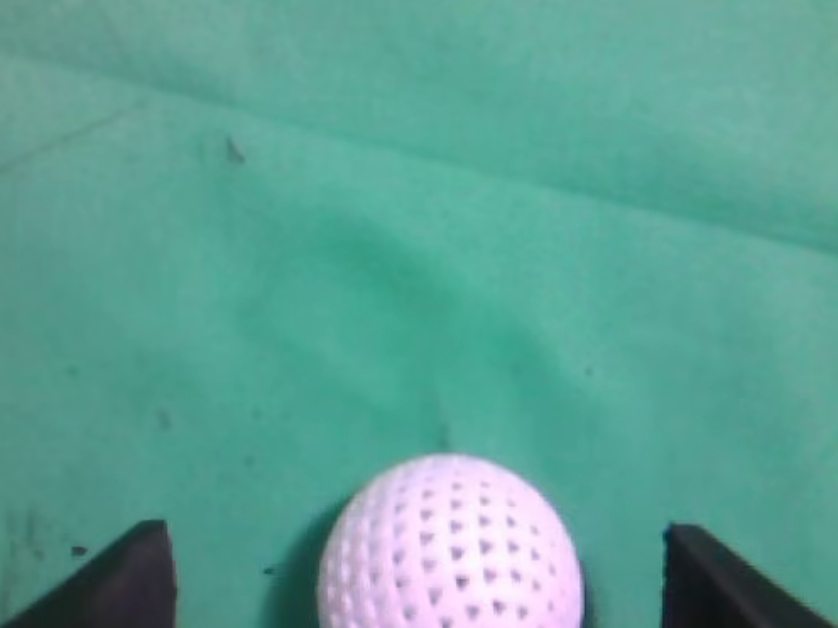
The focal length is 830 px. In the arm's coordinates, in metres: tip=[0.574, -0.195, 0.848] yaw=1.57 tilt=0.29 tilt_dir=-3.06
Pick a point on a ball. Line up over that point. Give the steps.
Ball: pixel (450, 596)
Spot straight below the gripper: (411, 514)
Error right in the picture ≈ 0.006 m
Error up in the picture ≈ -0.009 m
Picture right, in the arm's axes = (cos(yaw), sin(yaw)) = (cos(1.57), sin(1.57)) = (0.001, 1.000)
Picture up, in the arm's axes = (-sin(yaw), cos(yaw)) = (-1.000, 0.001)
Move = error right * picture right + error up * picture up = 0.006 * (0.001, 1.000) + (-0.009) * (-1.000, 0.001) = (0.009, 0.006) m
Target = tip + move = (0.574, -0.195) + (0.009, 0.006) = (0.583, -0.189) m
Distance to move = sqrt(0.009^2 + 0.006^2) = 0.011 m
Lined up to begin with (within 0.02 m)? 0.011 < 0.02, so yes
